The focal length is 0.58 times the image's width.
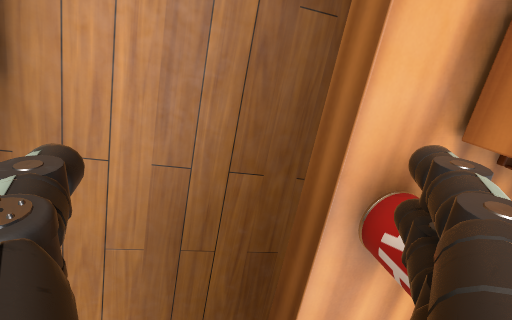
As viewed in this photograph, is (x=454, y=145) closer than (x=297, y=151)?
Yes

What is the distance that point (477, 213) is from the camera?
8.3cm

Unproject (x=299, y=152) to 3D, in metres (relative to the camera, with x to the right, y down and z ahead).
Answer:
(0.159, -0.027, 1.105)

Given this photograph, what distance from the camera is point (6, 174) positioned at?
11.0cm

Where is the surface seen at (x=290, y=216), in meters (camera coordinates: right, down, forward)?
(0.136, 0.223, 1.194)

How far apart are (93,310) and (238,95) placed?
0.967 metres

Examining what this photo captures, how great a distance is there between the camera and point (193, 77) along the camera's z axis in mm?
932

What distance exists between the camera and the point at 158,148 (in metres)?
0.983

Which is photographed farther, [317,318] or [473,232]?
[317,318]

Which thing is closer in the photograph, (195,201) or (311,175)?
(311,175)

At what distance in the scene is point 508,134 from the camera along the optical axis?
0.721ft

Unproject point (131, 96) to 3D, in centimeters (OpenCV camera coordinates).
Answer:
(-37.5, -19.1, 91.1)

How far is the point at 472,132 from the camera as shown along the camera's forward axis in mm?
246

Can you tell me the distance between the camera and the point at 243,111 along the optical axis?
1005 mm

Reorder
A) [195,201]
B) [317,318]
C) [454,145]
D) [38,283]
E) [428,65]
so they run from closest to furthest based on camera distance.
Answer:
1. [38,283]
2. [428,65]
3. [454,145]
4. [317,318]
5. [195,201]

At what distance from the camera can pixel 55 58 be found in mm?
833

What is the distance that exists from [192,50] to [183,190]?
1.519ft

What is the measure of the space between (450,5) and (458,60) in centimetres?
4.3

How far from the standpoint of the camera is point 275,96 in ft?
3.319

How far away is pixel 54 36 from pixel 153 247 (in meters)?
0.733

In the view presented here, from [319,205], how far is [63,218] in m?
0.216

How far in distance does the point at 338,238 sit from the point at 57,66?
2.975 ft

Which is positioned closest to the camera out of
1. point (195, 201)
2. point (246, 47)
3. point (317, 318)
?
point (317, 318)
